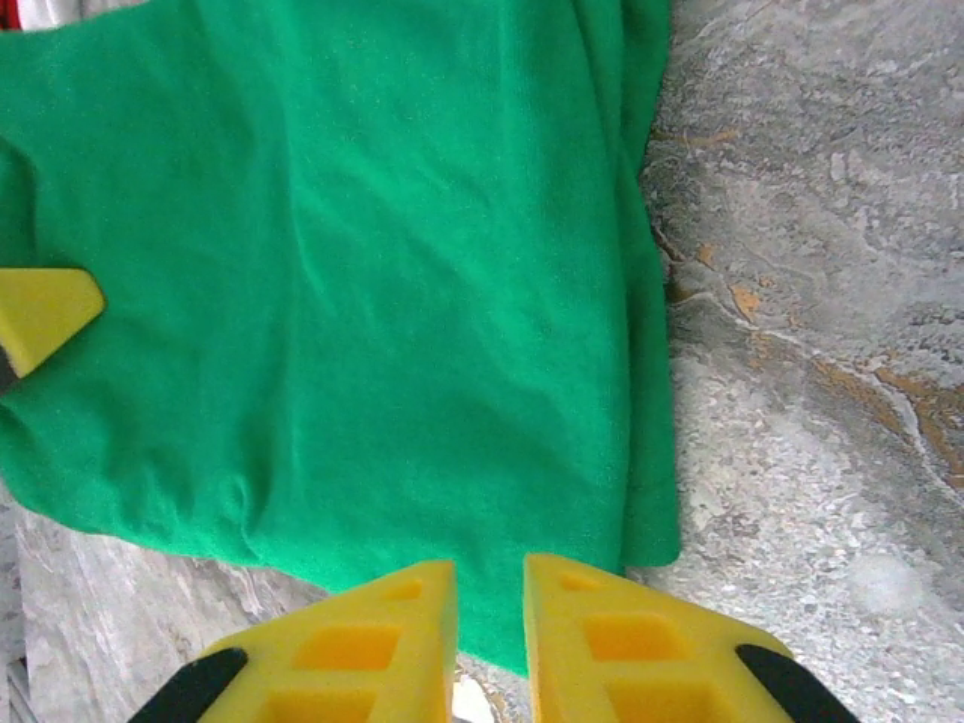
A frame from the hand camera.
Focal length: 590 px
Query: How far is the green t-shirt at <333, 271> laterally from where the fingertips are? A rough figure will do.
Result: Left by 4 centimeters
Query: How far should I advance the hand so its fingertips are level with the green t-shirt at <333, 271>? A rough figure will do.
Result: Around 9 centimeters
